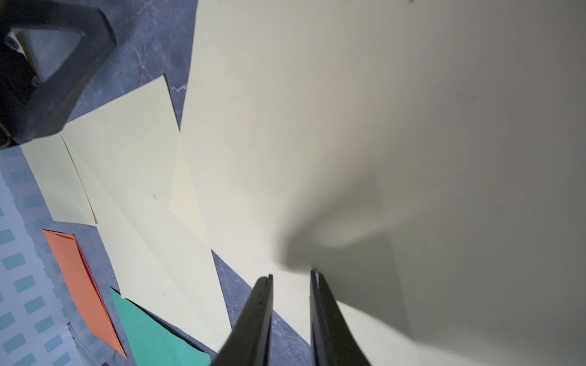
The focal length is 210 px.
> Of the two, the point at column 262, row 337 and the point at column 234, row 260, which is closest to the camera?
The point at column 262, row 337
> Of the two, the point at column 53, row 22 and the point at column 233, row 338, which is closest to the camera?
The point at column 233, row 338
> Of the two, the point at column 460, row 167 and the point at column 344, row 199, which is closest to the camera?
The point at column 460, row 167
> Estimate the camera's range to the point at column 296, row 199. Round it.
Approx. 9 cm
